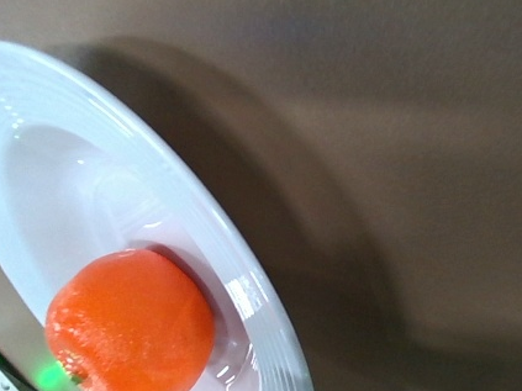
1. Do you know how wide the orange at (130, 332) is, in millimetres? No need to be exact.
66 mm.
